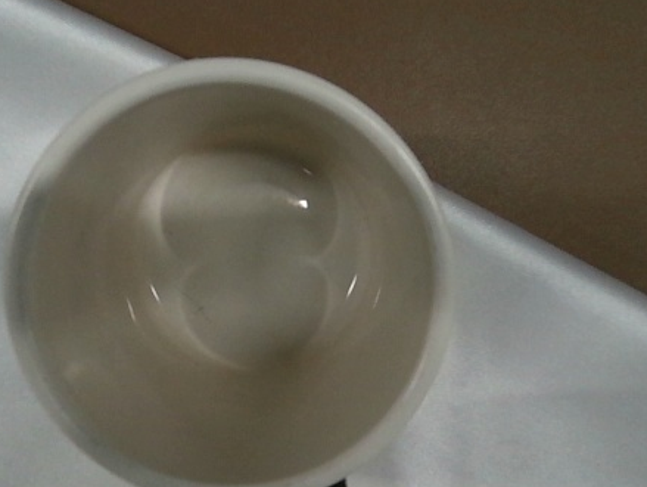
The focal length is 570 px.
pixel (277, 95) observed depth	173 mm.
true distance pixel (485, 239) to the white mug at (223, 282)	92 mm.
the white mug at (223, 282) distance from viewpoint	182 mm.
